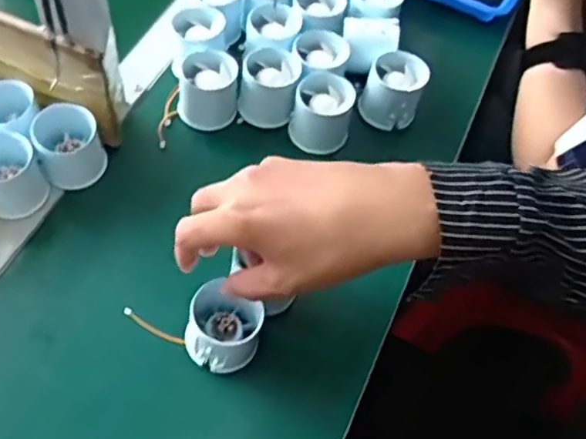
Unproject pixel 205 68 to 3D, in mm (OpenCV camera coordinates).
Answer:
(-82, -140, 566)

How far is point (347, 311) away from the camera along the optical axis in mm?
477

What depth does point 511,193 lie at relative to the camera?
350 mm

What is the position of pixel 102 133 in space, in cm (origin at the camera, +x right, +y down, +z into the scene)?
(-16.8, -7.6, 52.8)

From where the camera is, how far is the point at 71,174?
52.5cm

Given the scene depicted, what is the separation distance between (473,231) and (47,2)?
0.33 metres

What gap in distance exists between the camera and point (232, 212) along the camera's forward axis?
1.147 feet

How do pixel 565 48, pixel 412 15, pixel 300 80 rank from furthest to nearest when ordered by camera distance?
1. pixel 412 15
2. pixel 565 48
3. pixel 300 80

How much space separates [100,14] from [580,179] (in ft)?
1.23

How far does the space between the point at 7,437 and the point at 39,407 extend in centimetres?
2.9

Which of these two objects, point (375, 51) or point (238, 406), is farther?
point (375, 51)

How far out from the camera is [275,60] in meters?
0.58

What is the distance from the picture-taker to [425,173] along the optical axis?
1.149 feet

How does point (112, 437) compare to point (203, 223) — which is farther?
point (112, 437)

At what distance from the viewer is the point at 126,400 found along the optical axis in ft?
1.47

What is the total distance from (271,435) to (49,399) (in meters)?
0.17

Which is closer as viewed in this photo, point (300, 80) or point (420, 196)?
point (420, 196)

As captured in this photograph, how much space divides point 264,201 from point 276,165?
30 mm

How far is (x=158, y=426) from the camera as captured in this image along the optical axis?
1.469ft

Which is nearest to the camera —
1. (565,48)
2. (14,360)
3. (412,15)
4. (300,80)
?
(14,360)

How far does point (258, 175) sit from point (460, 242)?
12.0 cm

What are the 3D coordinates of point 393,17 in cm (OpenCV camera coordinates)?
(10.0, -20.4, 63.2)

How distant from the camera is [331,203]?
0.34 metres
